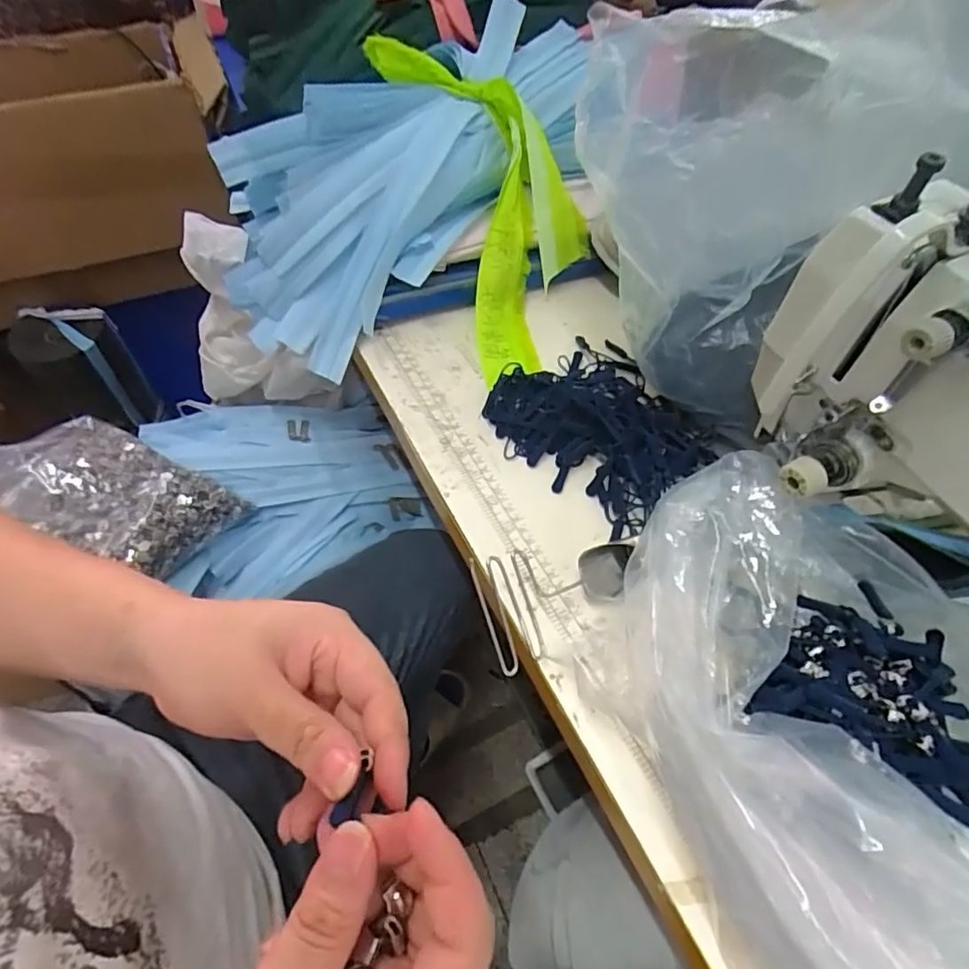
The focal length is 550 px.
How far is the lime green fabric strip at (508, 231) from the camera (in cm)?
52.8
